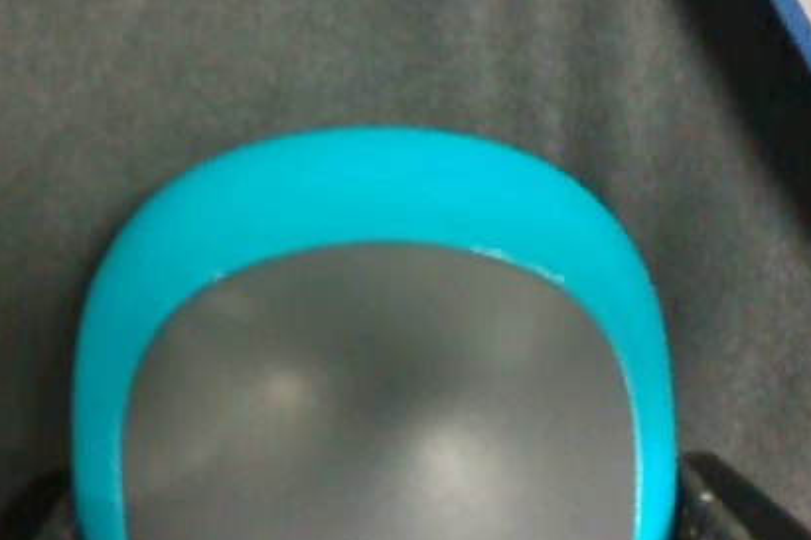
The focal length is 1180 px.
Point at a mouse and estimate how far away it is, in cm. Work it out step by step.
Location: (375, 426)
Opposite edges: (73, 417), (673, 417)
Span in the image = 673 - 73 = 600 px
Real span: about 5.2 cm
Depth = focal length * real span / span in the image = 1180 * 5.2 / 600 = 10.2 cm
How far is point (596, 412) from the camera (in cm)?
9.7
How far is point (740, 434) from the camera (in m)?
0.13
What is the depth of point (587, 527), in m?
0.10
